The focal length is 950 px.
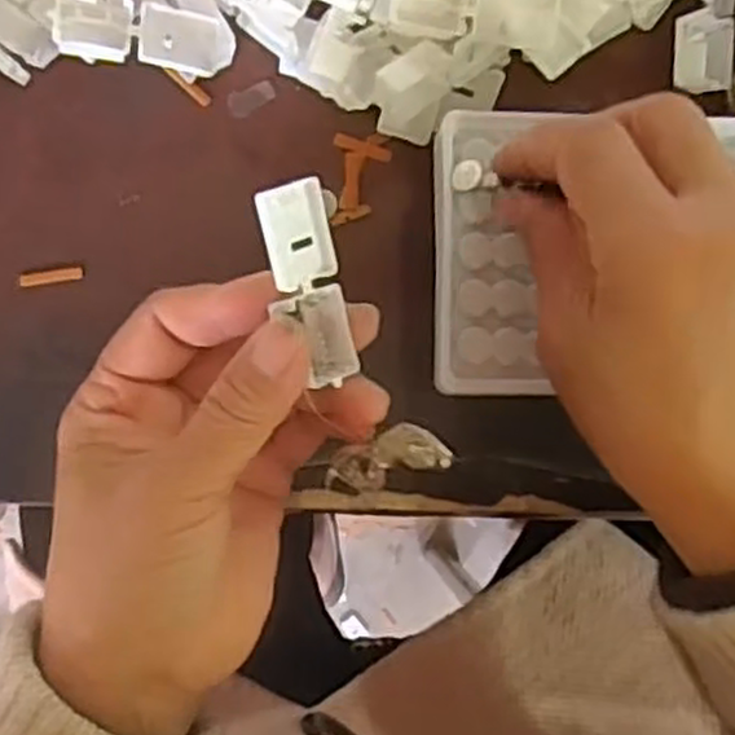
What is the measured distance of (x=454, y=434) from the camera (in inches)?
13.71

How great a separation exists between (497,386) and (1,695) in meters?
0.181

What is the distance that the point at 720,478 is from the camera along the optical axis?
0.848 feet

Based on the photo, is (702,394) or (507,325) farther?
(507,325)

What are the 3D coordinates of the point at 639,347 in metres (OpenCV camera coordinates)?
(0.072, -0.005, 0.259)

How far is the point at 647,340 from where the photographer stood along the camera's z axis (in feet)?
0.843

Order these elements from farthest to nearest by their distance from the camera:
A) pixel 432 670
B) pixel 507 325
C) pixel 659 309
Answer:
pixel 432 670
pixel 507 325
pixel 659 309

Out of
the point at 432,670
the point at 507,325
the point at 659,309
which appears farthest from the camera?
the point at 432,670

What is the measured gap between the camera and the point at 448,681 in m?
0.400

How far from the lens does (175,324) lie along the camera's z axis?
0.271 meters

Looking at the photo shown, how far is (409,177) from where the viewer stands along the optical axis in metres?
0.351

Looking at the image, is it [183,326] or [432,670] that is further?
[432,670]

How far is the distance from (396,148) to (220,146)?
0.064m

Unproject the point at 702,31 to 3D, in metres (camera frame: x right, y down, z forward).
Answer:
(0.118, -0.119, 0.351)

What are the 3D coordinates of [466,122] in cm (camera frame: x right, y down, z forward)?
(3.3, -8.3, 32.7)

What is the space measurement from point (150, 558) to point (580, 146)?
16.0 centimetres

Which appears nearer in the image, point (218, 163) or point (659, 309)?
point (659, 309)

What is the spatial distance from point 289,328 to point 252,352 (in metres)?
0.013

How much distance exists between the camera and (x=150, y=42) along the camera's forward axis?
1.047 feet

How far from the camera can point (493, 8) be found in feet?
1.071

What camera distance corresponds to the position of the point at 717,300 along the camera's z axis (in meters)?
0.248

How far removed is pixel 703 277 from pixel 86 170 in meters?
0.214

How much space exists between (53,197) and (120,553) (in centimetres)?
14.9
